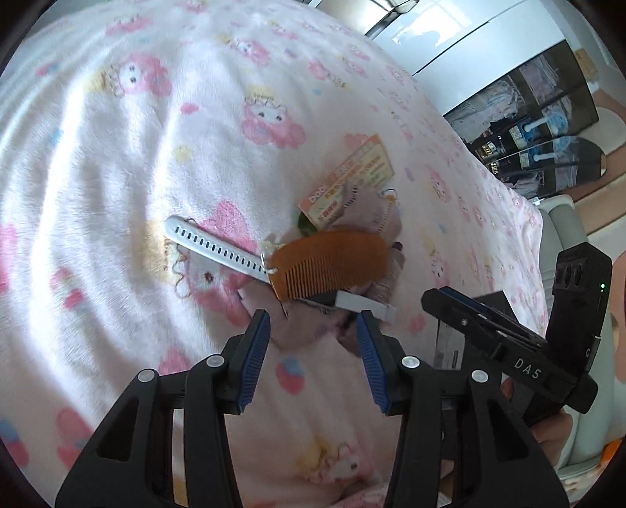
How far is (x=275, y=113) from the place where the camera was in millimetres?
226

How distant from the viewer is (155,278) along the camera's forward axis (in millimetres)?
127

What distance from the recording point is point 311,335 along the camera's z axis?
0.188 meters

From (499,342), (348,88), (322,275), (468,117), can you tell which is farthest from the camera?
(468,117)

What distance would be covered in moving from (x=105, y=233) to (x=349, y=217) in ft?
0.623

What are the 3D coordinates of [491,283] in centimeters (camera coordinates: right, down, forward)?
(50.0, 7.7, 53.0)

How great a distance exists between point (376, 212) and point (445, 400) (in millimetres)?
182

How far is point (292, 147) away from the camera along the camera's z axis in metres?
0.225

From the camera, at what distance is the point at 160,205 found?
0.138 m

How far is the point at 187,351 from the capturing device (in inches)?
5.03

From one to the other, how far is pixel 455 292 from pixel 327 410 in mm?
153

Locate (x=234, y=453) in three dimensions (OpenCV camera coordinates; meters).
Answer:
(-0.051, 0.132, 0.115)

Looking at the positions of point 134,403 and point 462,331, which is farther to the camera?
point 462,331

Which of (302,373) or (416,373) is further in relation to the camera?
(302,373)

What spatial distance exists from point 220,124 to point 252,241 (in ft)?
0.363

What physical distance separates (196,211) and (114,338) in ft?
0.331

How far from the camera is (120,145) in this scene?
121 millimetres

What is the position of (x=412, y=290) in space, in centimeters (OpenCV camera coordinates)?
(12.7, 4.3, 28.2)

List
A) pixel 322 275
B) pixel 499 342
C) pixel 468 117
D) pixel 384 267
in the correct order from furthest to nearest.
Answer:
pixel 468 117 > pixel 384 267 > pixel 322 275 > pixel 499 342

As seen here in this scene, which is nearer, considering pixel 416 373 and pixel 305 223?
pixel 416 373

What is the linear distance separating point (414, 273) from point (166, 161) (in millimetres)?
299

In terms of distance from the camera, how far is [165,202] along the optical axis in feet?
0.460

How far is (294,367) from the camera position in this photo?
0.556 feet
